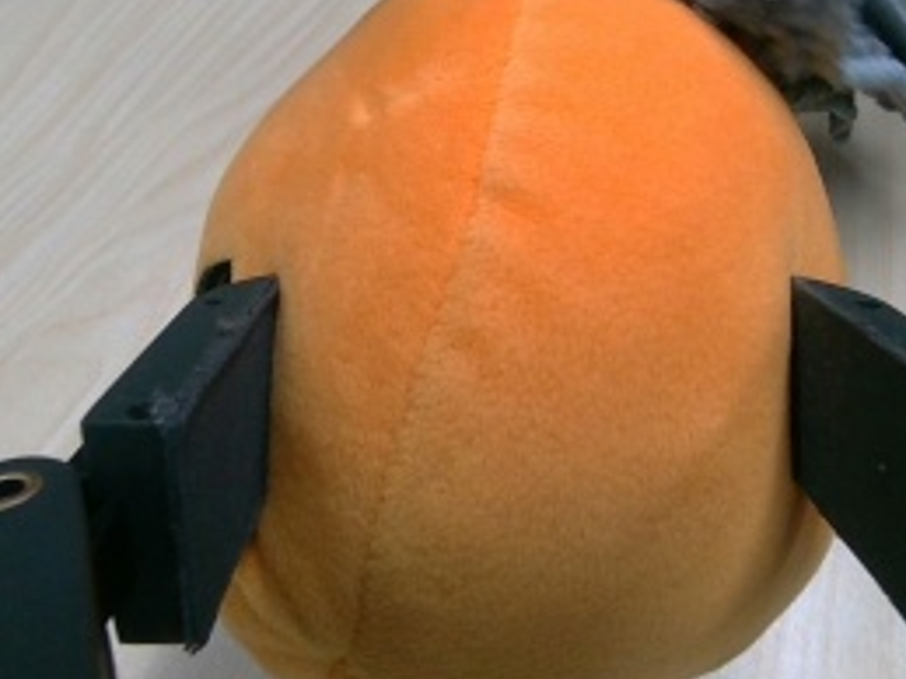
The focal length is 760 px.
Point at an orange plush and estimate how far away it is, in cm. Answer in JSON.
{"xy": [519, 197], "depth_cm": 7.9}
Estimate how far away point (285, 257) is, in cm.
9.1
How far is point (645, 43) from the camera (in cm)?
8.9
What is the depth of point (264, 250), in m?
0.095
